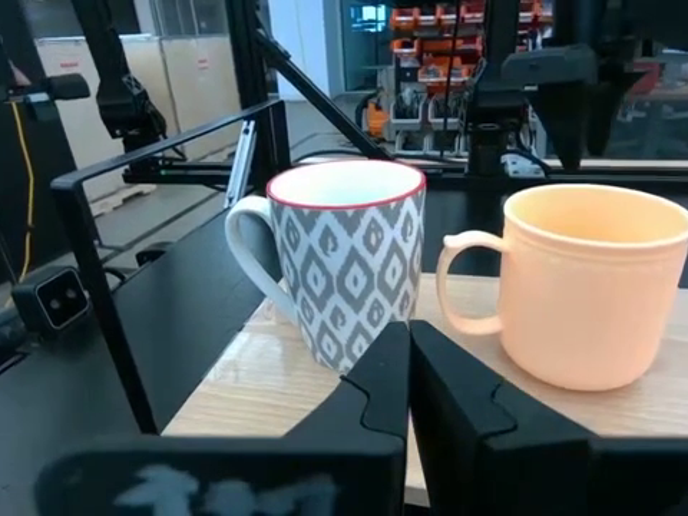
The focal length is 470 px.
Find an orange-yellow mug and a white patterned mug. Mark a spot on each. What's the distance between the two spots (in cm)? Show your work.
Orange-yellow mug: pixel (592, 245), depth ≈ 19.5 cm
White patterned mug: pixel (340, 209), depth ≈ 21.1 cm
Difference across the image ≈ 10.8 cm
Depth difference = 21.1 − 19.5 = 1.6 cm
Straight-line distance = √(difference across the image² + depth difference²) = √(10.8² + 1.6²) = 10.9 cm
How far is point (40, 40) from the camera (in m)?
2.513
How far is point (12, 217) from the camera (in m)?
2.285
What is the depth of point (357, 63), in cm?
502.2
